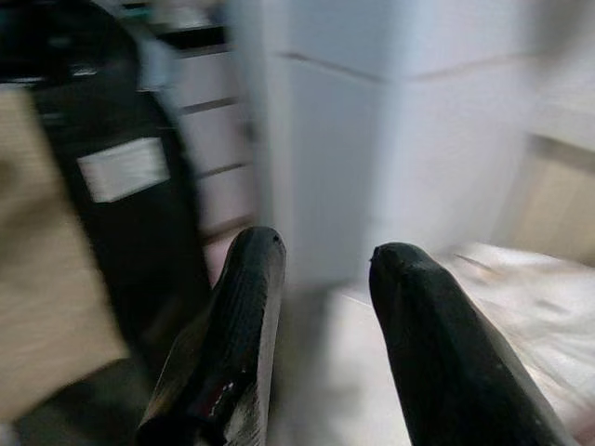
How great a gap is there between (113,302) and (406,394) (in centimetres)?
37.3

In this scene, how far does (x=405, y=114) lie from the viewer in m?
0.233

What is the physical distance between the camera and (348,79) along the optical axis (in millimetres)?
249

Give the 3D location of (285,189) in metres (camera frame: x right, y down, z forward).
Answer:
(-0.011, -0.029, 0.369)

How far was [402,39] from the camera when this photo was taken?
8.01 inches

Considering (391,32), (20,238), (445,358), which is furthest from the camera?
(20,238)

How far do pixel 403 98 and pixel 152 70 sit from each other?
0.665 feet

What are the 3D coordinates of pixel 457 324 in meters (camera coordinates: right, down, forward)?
(0.027, 0.018, 0.063)

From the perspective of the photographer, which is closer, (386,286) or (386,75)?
(386,286)

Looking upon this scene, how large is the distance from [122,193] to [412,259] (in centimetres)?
31.1

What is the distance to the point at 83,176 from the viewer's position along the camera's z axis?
308 mm

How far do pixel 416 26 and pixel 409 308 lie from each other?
0.596 feet

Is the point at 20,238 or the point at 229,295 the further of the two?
the point at 20,238

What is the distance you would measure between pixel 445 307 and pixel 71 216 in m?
0.332

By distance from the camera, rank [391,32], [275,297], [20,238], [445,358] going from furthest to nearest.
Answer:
[20,238] → [391,32] → [275,297] → [445,358]

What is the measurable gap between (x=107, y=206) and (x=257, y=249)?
296 mm

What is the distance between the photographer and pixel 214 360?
5.7cm

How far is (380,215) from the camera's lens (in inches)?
10.89

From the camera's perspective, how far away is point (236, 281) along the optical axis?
0.070m

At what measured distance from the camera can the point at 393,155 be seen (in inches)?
9.78

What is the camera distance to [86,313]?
362 millimetres

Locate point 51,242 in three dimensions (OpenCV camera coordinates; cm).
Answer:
(-20.6, 2.0, 31.5)

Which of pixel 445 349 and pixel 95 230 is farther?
pixel 95 230
